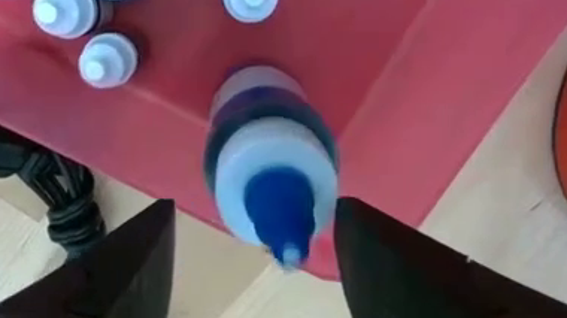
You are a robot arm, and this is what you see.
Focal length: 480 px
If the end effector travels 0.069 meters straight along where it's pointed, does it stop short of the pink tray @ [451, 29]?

yep

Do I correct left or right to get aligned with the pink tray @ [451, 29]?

right

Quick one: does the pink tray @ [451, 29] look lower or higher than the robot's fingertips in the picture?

higher

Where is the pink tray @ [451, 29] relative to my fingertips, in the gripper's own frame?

right 0.082 meters / up 0.031 meters / forward 0.095 meters

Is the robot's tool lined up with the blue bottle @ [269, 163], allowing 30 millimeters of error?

yep

